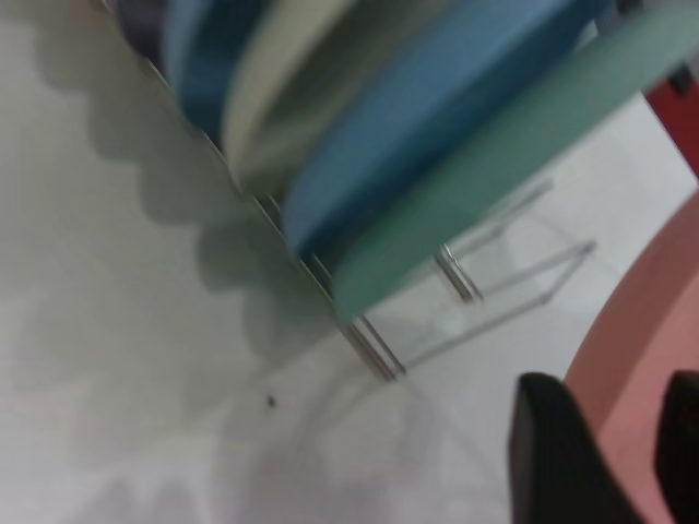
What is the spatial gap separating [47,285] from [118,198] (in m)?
0.05

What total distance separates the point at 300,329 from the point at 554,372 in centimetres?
18.5

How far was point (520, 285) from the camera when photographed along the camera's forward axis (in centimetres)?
44.7

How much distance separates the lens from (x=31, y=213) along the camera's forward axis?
0.956ft

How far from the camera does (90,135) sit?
316 mm

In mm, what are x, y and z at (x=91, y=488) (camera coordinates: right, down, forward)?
(-107, 89, 272)

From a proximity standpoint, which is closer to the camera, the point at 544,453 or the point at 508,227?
the point at 544,453

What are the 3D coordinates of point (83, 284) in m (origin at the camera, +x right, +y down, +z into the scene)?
(-0.119, 0.007, 0.295)

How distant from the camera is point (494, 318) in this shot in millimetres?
424

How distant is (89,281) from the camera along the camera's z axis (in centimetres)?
29.6

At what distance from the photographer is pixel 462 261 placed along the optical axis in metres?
0.42

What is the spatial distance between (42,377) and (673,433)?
0.24 meters

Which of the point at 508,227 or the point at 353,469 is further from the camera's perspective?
the point at 508,227

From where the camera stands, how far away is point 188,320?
0.32 m

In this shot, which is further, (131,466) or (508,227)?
(508,227)

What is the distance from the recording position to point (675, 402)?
0.12 m

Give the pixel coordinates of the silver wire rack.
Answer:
(377, 349)

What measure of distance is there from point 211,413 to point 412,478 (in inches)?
4.58
